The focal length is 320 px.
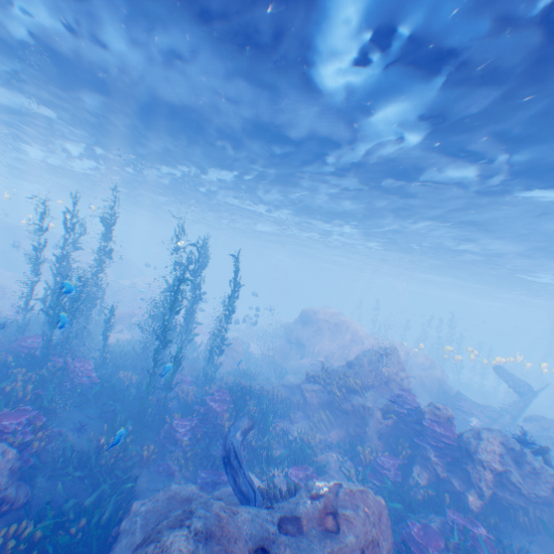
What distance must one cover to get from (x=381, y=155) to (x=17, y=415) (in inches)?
608

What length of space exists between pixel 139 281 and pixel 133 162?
53.2 feet

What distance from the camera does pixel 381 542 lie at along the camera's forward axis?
6785 mm

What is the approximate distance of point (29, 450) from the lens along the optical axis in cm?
813

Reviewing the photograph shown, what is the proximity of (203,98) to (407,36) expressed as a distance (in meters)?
7.72

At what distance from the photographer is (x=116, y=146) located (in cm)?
2007

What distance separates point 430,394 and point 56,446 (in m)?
20.4

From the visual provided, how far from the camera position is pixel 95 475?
8653 millimetres

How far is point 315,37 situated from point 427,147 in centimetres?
646

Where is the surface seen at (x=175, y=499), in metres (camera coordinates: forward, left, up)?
(7.56, 2.45, -5.33)

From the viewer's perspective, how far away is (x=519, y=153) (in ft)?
38.0

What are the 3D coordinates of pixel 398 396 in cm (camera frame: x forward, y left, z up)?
(1248, -464, -459)

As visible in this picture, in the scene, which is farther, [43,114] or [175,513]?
[43,114]

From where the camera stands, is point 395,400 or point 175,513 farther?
point 395,400

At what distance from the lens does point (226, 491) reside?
937 centimetres

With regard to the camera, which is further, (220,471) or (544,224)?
(544,224)

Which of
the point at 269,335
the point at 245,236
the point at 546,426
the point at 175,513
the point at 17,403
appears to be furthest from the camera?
the point at 245,236

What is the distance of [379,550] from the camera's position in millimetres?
6653

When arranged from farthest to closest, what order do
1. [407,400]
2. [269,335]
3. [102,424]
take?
[269,335], [407,400], [102,424]

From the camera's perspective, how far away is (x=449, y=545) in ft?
27.3

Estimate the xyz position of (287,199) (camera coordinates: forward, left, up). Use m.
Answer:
(23.32, -0.71, 5.74)

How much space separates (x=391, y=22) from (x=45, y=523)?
1320cm

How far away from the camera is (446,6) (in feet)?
22.4
